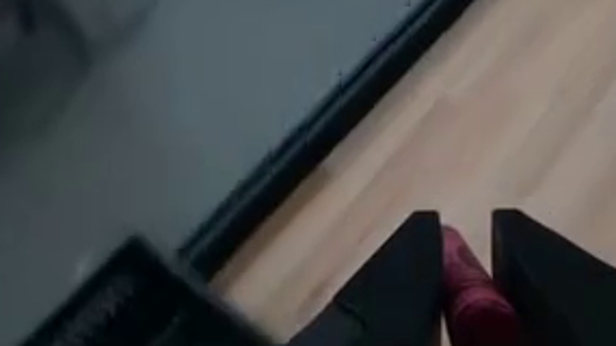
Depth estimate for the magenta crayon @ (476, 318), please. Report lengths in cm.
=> 8.4cm from the camera.
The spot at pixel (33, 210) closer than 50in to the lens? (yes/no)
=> no
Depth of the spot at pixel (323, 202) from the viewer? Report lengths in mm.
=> The depth is 411mm.
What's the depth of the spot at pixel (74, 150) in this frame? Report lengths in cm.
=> Roughly 227.5cm from the viewpoint.
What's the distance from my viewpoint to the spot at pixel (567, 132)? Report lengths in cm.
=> Approximately 36.1cm.
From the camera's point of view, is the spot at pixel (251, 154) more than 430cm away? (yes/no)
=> no
